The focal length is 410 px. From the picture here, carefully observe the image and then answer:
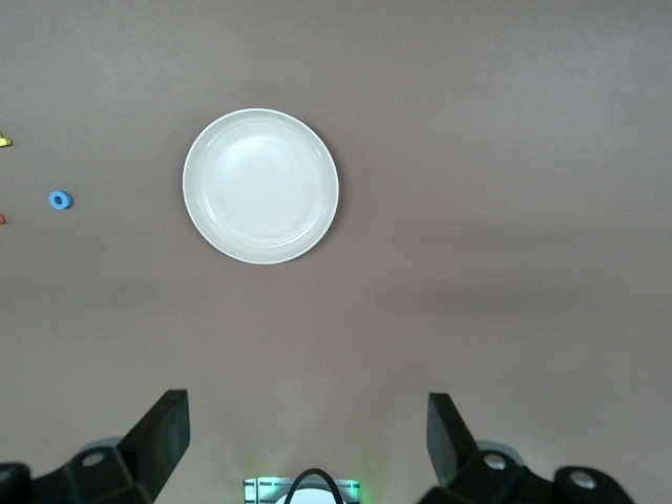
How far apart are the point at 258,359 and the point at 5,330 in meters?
0.375

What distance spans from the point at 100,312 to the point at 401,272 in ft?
1.449

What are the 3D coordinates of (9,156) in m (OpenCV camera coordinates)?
(-0.429, -0.126, 0.526)

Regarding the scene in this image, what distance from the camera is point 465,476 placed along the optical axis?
100mm

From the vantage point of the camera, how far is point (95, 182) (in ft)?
1.760

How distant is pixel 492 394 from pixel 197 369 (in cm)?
46.0

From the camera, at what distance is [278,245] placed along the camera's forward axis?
554 mm

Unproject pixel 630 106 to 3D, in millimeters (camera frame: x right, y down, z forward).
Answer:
(375, -189, 516)

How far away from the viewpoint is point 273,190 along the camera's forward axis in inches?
21.18

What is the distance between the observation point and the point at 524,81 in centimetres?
50.7

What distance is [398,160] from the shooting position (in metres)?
0.533

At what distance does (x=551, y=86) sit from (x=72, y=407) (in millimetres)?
833

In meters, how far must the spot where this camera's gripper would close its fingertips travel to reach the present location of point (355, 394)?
0.496

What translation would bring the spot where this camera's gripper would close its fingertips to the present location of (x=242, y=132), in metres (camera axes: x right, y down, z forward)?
(-0.112, -0.213, 0.350)

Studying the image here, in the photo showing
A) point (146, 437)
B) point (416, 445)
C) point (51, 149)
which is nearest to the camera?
point (146, 437)

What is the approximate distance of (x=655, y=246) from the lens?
56.9 cm

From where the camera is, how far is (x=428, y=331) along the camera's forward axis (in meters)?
0.603

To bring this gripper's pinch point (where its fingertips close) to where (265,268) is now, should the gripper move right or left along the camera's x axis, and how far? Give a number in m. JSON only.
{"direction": "left", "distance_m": 0.093}

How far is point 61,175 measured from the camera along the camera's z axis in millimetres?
534

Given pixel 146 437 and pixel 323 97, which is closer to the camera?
pixel 146 437

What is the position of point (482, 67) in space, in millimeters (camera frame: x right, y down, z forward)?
(179, -231, 502)

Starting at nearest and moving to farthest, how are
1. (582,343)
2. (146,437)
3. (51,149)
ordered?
1. (146,437)
2. (51,149)
3. (582,343)

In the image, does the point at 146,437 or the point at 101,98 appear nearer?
the point at 146,437

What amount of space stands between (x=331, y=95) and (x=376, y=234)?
0.626ft

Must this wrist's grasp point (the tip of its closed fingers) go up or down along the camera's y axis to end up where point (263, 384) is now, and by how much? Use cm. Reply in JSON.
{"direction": "down", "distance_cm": 14.3}

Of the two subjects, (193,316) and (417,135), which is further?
(193,316)

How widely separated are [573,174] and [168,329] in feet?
1.999
